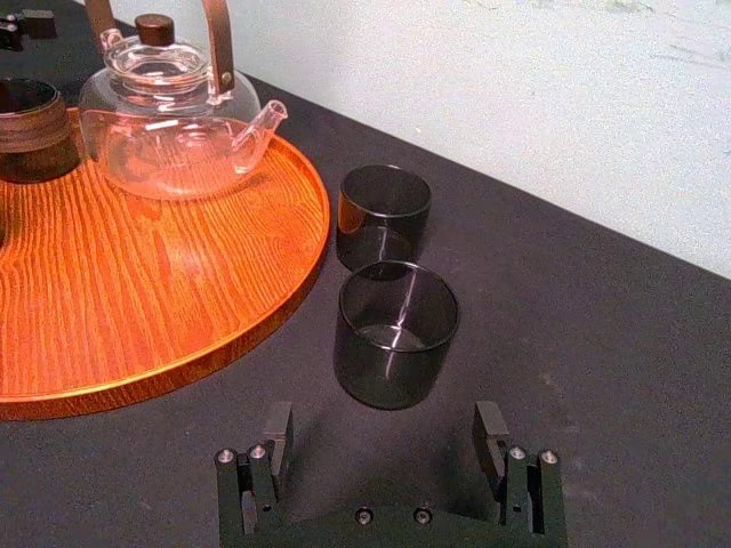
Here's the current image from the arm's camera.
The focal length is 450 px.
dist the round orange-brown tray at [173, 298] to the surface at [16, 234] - 14 centimeters
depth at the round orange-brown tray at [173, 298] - 29 centimeters
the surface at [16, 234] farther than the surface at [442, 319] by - 6 centimeters
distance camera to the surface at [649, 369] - 30 centimeters
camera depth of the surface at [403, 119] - 49 centimeters
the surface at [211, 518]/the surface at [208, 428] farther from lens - the surface at [208, 428]
